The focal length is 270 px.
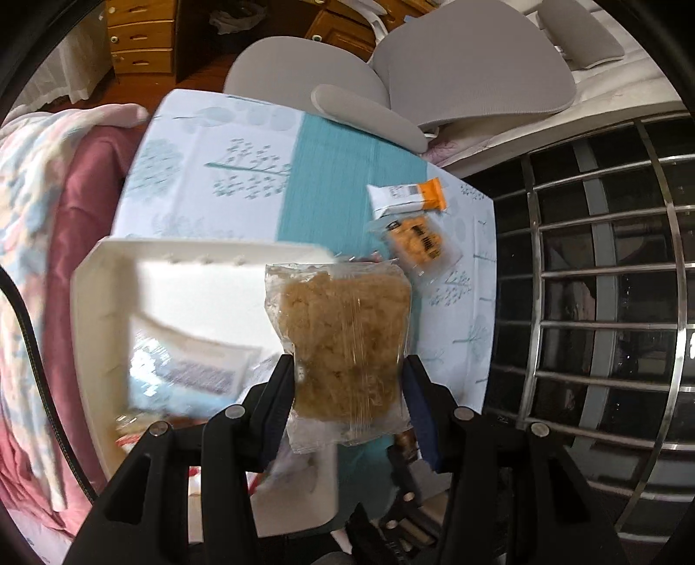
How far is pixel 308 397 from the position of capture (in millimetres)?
114

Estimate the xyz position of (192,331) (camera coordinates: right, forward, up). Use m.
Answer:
(-0.170, 0.261, -0.040)

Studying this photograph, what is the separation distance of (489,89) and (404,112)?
224mm

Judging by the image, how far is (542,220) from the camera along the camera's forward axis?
527mm

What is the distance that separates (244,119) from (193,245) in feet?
0.685

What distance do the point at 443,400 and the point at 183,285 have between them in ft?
0.915

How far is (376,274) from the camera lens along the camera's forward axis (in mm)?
117

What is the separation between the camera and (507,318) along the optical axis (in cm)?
60.2

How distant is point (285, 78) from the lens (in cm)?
50.8

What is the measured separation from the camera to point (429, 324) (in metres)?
0.420

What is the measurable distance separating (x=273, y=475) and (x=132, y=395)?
0.180 m

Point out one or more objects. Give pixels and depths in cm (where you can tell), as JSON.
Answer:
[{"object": "orange-ended white packet", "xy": [408, 200], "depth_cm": 36.7}, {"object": "orange cracker packet", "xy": [416, 243], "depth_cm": 34.3}, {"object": "white bin", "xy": [113, 270]}]

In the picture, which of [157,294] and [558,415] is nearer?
[157,294]

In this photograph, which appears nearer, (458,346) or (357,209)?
(357,209)

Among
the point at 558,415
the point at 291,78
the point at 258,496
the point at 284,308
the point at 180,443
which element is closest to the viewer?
the point at 180,443

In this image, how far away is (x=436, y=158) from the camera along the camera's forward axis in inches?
22.99

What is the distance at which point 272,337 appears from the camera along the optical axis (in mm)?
303

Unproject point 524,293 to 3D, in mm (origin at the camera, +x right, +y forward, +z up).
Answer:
(444, 562, 6)
